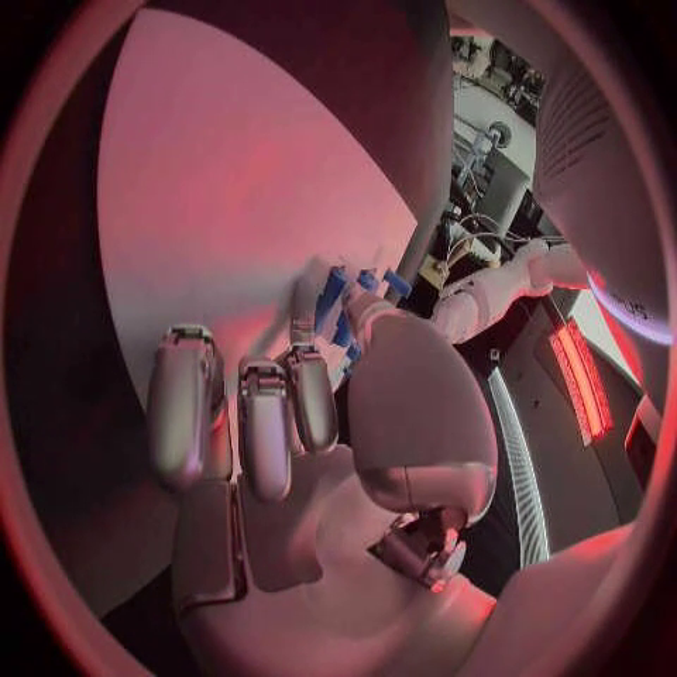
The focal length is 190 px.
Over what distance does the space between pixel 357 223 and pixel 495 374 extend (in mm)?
3422

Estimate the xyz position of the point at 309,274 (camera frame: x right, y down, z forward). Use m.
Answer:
(-0.017, -0.034, 0.127)

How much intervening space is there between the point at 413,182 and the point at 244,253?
8.88 inches

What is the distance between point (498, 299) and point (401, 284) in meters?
0.318

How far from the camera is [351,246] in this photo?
15.5 centimetres

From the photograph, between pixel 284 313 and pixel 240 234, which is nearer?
pixel 240 234

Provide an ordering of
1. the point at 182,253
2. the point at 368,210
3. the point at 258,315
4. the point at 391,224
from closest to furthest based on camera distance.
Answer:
1. the point at 182,253
2. the point at 258,315
3. the point at 368,210
4. the point at 391,224

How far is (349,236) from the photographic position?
14.4cm

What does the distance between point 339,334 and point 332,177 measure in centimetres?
10.8

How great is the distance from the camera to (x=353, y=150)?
0.308ft

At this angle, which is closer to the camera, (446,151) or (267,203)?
(267,203)

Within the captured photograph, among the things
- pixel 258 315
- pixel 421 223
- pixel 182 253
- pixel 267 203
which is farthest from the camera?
pixel 421 223

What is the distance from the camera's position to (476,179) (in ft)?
3.209

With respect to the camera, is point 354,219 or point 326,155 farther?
point 354,219

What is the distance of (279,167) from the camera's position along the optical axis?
6.7cm

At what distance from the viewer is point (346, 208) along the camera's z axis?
12.0cm

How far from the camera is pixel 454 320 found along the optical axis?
0.353 m

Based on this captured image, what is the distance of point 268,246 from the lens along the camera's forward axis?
86mm

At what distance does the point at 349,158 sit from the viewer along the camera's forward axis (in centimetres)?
9.6

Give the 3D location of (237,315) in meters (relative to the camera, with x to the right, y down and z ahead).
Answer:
(-0.050, -0.009, 0.091)

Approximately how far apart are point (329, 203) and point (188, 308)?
0.293ft

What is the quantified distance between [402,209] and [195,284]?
0.775ft

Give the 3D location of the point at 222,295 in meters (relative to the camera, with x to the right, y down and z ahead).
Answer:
(-0.051, -0.015, 0.077)
